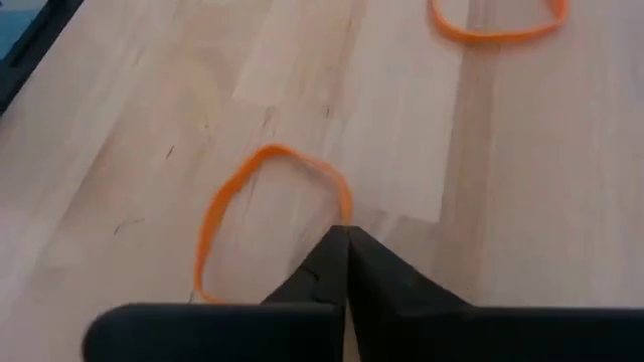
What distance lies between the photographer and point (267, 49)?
0.14 metres

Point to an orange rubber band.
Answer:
(263, 217)

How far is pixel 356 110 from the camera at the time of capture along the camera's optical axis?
5.04 inches

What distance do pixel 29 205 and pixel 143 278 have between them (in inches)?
2.36

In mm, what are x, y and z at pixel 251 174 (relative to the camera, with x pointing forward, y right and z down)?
(122, -26, -3)

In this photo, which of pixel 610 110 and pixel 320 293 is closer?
pixel 320 293

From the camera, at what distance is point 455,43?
13.5 cm

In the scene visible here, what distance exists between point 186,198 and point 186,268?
26 millimetres

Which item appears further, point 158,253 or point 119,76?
point 119,76

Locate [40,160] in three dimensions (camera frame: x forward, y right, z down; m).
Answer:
(0.134, -0.116, -0.009)

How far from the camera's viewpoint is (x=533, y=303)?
97 millimetres

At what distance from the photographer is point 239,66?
0.14 metres

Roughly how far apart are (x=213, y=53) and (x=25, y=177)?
0.304 ft

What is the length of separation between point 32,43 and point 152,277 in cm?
13.7

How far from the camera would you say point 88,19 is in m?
0.16

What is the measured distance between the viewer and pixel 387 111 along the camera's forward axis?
126 millimetres

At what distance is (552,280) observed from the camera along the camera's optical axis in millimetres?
99
